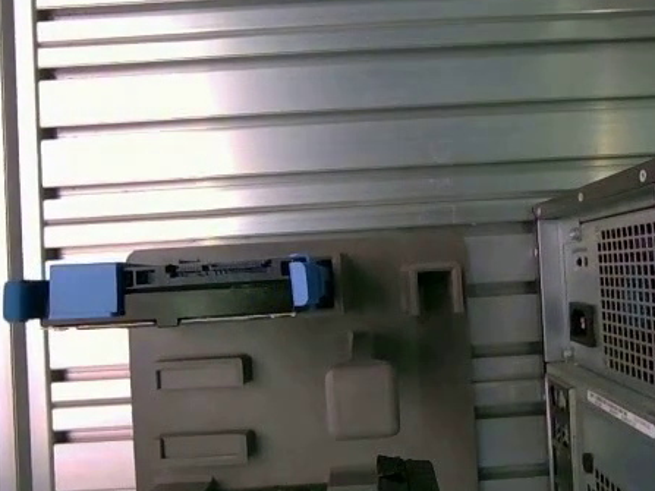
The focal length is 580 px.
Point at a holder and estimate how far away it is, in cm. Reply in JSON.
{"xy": [371, 402], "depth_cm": 23.3}
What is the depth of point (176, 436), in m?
0.36
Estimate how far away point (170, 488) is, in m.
0.36
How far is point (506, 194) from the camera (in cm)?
38.3
